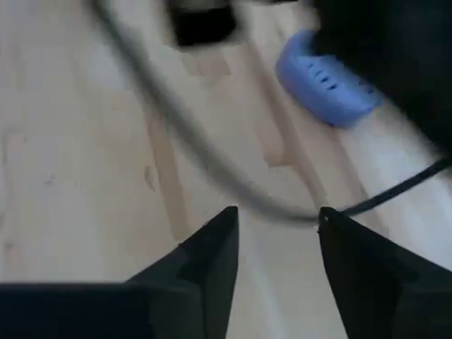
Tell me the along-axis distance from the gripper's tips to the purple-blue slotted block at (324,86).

19.9 cm.

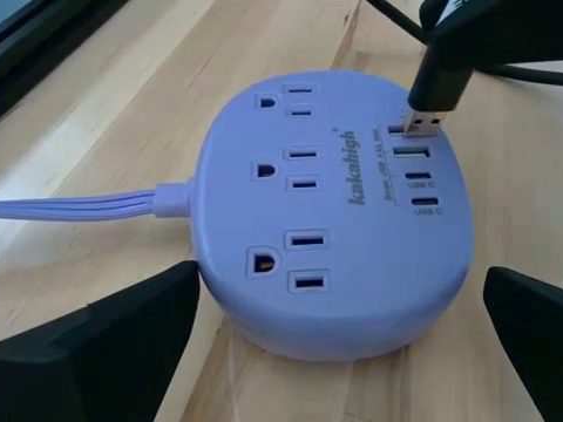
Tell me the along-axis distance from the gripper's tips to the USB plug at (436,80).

1.5 cm.

